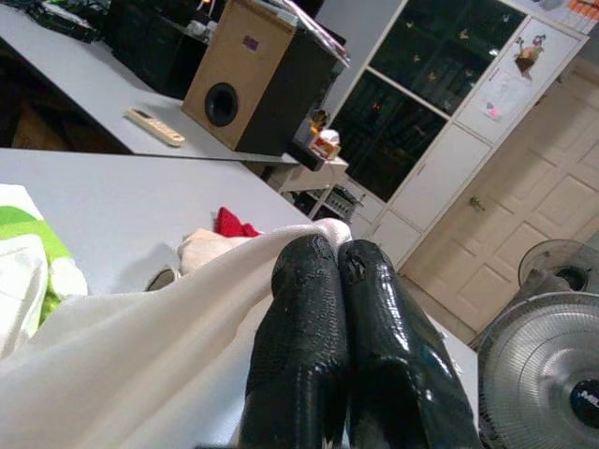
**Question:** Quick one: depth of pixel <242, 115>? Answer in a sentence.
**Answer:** I'd estimate 0.946 m.

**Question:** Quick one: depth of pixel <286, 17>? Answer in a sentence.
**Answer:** I'd estimate 0.882 m.

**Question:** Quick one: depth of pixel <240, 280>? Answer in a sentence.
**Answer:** I'd estimate 0.116 m.

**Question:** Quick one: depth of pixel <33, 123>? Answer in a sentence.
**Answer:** I'd estimate 0.910 m.

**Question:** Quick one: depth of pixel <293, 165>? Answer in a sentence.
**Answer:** I'd estimate 1.240 m.

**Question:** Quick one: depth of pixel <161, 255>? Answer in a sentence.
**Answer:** I'd estimate 0.492 m.

